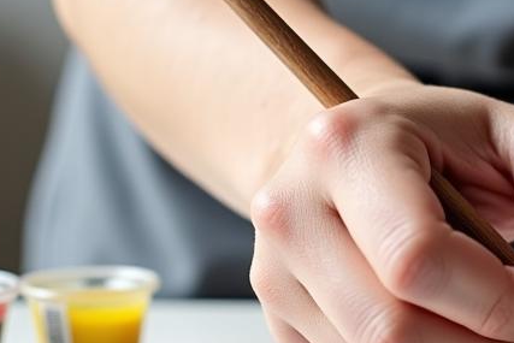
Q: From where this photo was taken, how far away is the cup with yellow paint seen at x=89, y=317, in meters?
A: Maybe 0.758 m.
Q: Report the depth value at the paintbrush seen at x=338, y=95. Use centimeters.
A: The paintbrush seen at x=338, y=95 sits about 65.4 cm away.
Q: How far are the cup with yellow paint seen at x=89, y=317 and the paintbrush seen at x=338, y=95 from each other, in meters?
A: About 0.141 m, straight-line.
